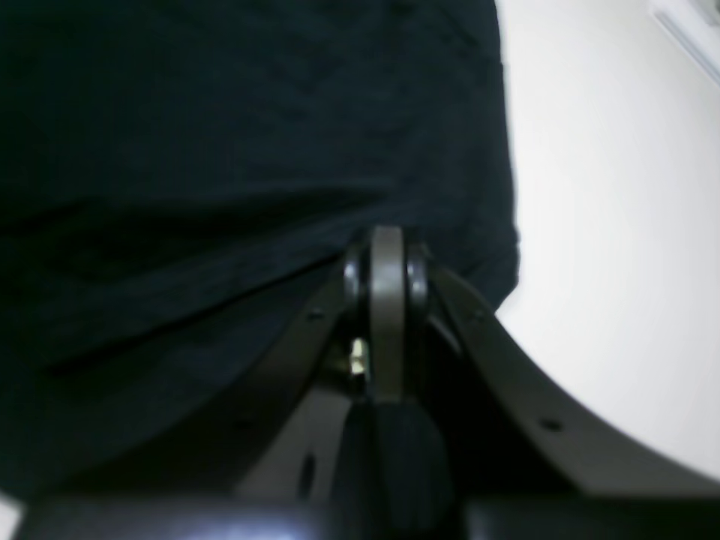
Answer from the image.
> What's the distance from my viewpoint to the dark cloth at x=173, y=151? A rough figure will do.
22 cm
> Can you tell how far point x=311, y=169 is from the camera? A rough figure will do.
25 cm
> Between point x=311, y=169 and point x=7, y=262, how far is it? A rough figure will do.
15 cm
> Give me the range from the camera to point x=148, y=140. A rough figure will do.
21 cm
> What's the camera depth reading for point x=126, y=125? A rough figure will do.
21 cm
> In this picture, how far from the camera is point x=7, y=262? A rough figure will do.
18 cm
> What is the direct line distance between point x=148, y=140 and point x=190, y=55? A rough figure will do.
6 cm
